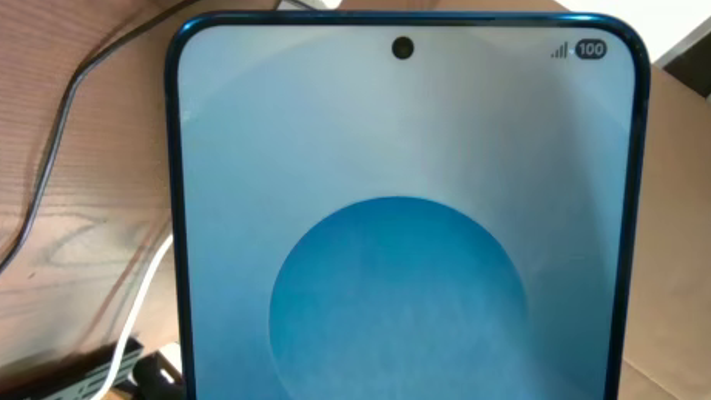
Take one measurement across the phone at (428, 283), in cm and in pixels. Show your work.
True size ≈ 7.3 cm
Endpoints: (178, 283), (628, 283)
Size in pixels = 628 - 178 = 450 px
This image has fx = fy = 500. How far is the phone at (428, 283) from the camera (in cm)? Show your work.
Distance from the camera = focal length * true size / size in pixels = 500 * 7.3 / 450 = 8.1 cm
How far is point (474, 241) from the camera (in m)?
0.080
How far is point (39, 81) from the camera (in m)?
0.312
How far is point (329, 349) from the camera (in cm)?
8.4
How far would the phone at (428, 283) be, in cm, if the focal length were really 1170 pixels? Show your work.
Distance from the camera = focal length * true size / size in pixels = 1170 * 7.3 / 450 = 19.0 cm
